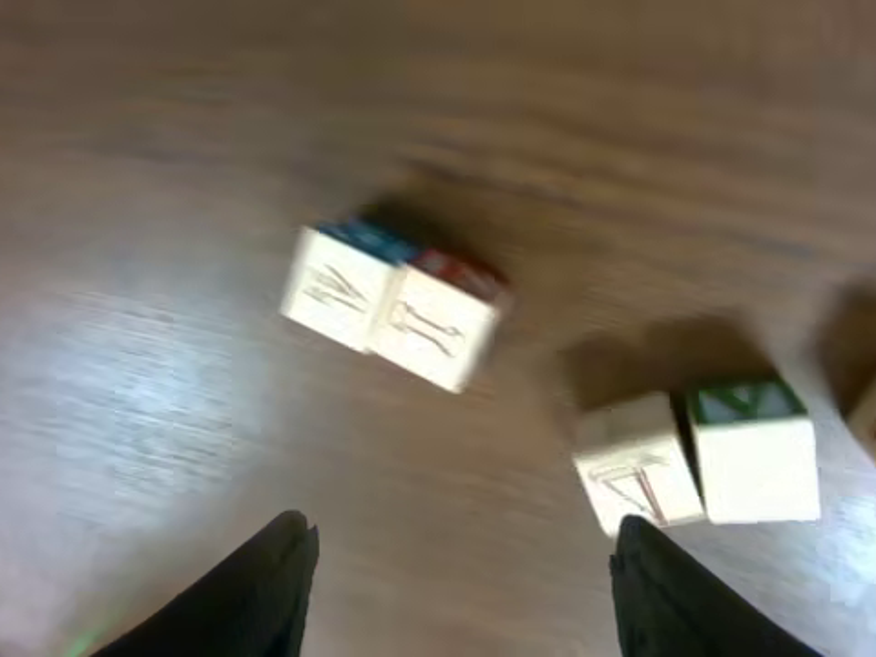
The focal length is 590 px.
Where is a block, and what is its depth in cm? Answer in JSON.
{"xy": [750, 422], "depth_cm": 16.2}
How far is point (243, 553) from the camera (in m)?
0.076
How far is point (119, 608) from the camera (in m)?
0.295
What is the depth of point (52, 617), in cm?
31.0
